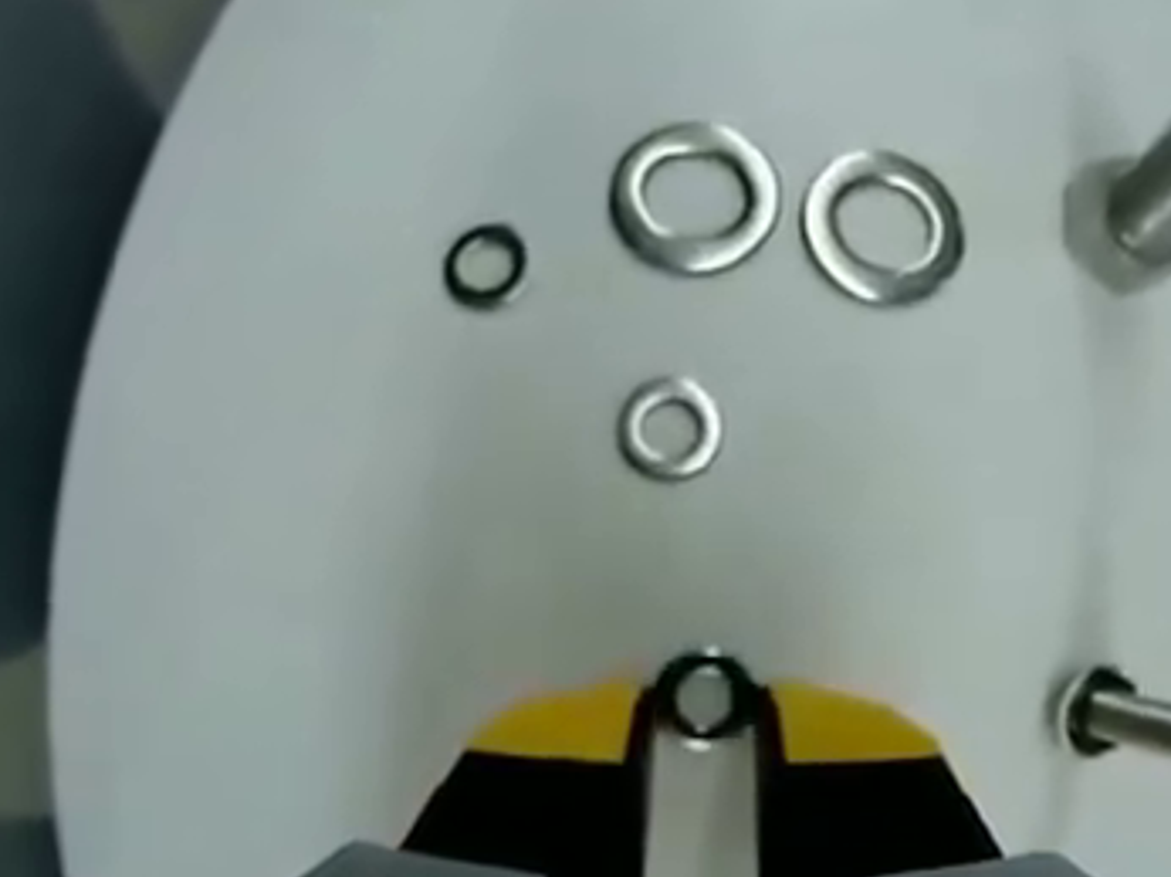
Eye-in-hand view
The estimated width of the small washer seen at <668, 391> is 1.8 centimetres.
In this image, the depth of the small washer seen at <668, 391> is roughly 13.6 centimetres.
